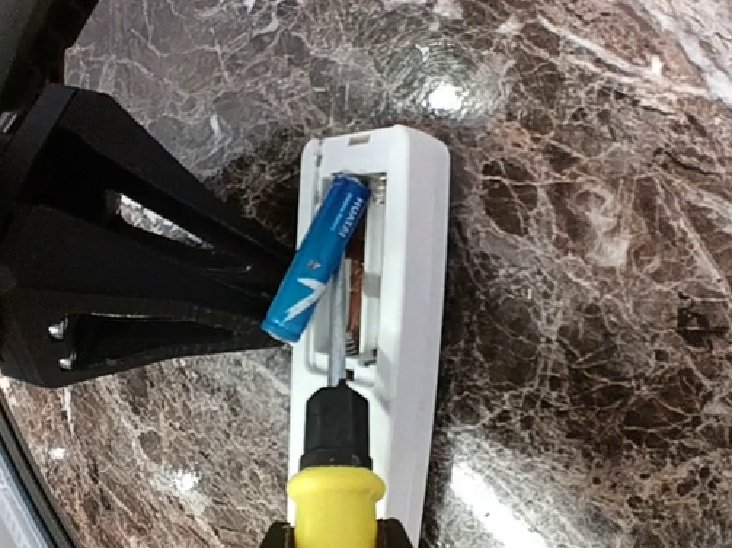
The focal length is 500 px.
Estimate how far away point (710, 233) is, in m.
0.092
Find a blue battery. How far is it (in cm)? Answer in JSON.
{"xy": [320, 255], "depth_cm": 11.8}
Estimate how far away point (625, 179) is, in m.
0.102
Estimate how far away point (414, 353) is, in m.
0.116
